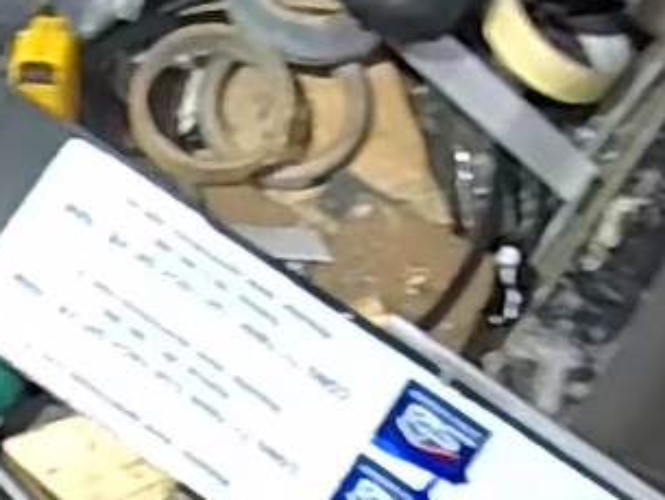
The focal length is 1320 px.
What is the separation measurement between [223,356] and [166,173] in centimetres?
17.6

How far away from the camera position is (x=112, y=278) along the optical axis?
58.7 cm

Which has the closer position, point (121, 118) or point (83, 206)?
point (83, 206)

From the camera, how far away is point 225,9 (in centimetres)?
77.3

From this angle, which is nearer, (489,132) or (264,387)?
(264,387)

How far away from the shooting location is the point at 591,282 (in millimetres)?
660

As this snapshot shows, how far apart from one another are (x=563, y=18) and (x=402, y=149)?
124 millimetres

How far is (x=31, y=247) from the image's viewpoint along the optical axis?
1.934 feet

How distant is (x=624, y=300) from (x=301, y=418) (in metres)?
0.18

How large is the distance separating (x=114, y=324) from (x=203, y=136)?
200 millimetres

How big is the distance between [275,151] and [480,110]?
117mm

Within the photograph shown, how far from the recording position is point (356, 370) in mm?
586

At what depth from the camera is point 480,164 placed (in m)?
0.74

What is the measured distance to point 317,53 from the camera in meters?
0.74

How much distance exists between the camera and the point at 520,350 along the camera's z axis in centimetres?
65.7

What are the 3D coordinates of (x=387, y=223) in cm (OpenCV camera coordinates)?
(2.9, -1.4, 73.5)

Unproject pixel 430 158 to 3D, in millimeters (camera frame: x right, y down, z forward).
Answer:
(55, -52, 766)

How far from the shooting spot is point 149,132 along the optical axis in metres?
0.73

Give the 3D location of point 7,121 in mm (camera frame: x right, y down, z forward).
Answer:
(-150, -60, 599)

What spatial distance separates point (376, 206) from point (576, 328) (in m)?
0.14

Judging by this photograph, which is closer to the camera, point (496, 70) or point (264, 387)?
point (264, 387)
